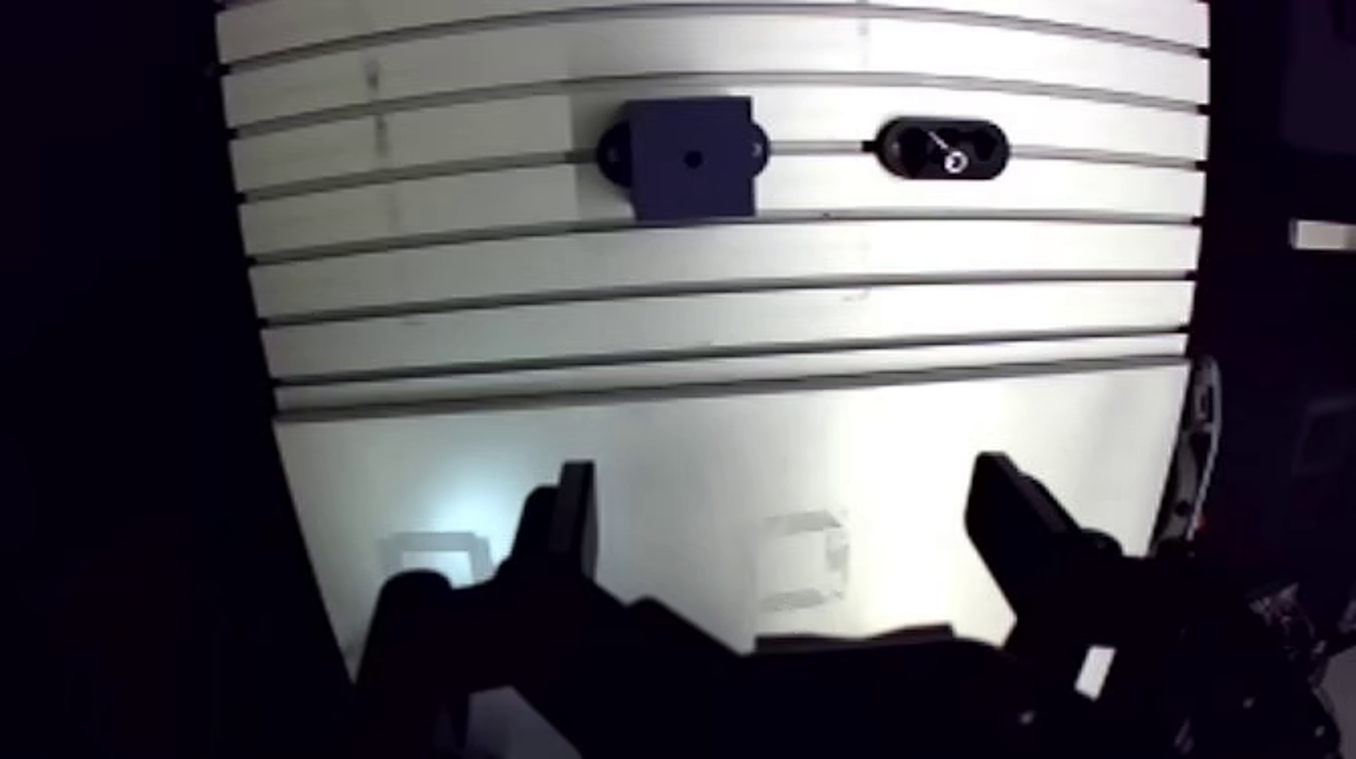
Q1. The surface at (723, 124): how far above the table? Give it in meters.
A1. 0.072

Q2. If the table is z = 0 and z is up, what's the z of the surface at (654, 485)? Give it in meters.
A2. 0.000

